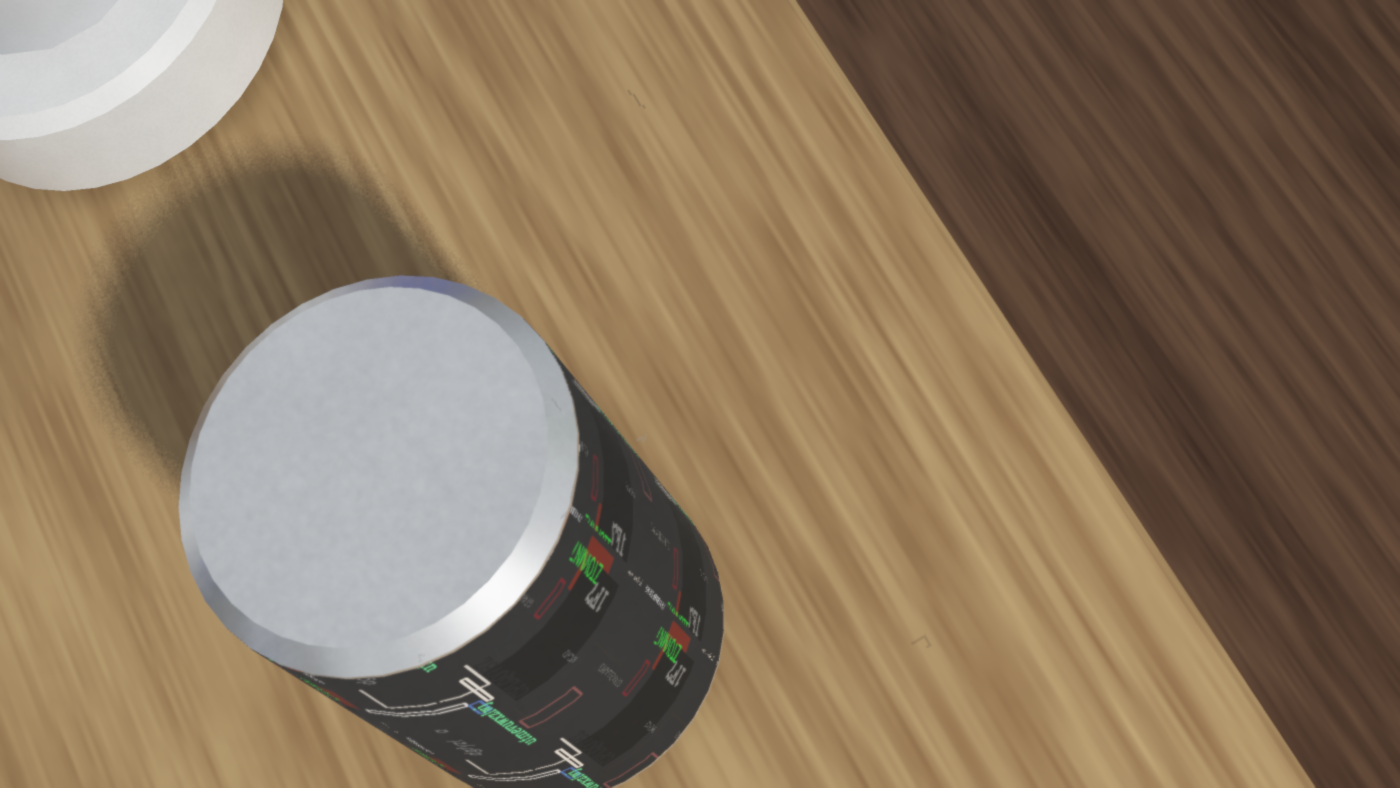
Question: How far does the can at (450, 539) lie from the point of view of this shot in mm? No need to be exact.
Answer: 399

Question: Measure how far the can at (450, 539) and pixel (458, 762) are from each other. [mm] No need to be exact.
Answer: 76

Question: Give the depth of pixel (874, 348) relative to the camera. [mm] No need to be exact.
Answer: 513

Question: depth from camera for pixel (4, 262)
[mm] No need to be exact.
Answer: 581

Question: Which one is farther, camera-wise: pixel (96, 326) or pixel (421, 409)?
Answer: pixel (96, 326)

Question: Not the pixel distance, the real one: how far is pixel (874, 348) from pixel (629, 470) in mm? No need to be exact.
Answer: 94

